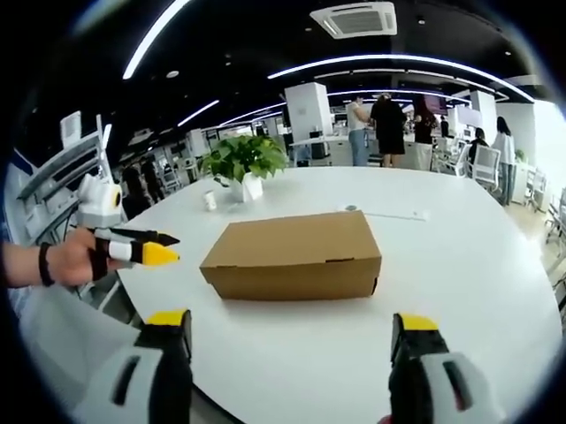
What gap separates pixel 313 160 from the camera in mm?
4572

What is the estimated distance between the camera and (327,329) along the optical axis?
9.72 inches

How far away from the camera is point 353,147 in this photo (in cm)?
257.7

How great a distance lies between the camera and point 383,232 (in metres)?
0.431

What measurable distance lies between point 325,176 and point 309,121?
5.000 m

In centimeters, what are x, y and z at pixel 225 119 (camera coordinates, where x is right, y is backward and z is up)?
(-220.9, -532.1, 368.2)

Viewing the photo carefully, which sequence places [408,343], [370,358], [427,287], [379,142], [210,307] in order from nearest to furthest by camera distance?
1. [408,343]
2. [370,358]
3. [427,287]
4. [210,307]
5. [379,142]

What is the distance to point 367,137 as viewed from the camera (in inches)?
99.31

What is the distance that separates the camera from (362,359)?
0.619 ft

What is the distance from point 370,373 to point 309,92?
611.9 cm

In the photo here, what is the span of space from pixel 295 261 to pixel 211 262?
0.149m

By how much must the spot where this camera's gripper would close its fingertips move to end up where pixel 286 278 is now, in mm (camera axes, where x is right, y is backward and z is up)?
(-18, -151, -24)

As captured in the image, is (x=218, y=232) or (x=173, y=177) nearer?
(x=218, y=232)

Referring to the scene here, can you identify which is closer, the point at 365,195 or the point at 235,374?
the point at 235,374

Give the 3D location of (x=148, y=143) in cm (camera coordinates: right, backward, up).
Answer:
(-451.8, -416.8, 265.8)

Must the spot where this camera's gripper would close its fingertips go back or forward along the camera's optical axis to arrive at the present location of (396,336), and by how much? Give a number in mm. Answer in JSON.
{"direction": "back", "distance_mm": 48}

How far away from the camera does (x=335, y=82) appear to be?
4585 millimetres

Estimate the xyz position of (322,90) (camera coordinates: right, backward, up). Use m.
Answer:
(1.004, -4.659, 4.324)

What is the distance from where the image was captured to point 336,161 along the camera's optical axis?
3172 millimetres

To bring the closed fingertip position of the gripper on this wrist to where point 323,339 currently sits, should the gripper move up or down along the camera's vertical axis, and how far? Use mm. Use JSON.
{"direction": "down", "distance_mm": 109}

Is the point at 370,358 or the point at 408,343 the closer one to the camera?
the point at 408,343

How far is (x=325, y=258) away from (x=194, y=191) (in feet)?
4.588

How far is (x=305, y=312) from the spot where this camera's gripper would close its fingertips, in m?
0.178

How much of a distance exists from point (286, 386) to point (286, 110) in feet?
21.332

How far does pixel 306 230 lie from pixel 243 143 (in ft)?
1.713

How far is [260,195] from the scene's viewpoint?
0.848 m

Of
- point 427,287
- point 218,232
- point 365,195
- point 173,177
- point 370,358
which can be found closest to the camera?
point 370,358
